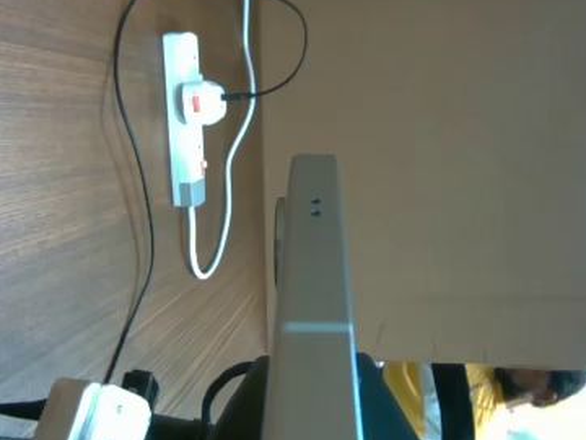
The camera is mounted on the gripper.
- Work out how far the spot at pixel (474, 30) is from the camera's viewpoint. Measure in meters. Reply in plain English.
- Seen from the camera, the spot at pixel (474, 30) lies at a depth of 0.90 meters.
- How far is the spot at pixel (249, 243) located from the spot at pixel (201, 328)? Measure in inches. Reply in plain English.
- As the crow flies, the spot at pixel (249, 243) to the spot at pixel (201, 328) is 10 inches.
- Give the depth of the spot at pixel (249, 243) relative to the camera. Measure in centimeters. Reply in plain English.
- The spot at pixel (249, 243) is at a depth of 96 centimeters.
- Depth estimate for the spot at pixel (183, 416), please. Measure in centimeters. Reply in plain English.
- From the lens, the spot at pixel (183, 416) is about 69 centimeters away.
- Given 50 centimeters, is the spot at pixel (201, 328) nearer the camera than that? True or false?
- False
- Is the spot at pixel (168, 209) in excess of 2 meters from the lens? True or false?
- False
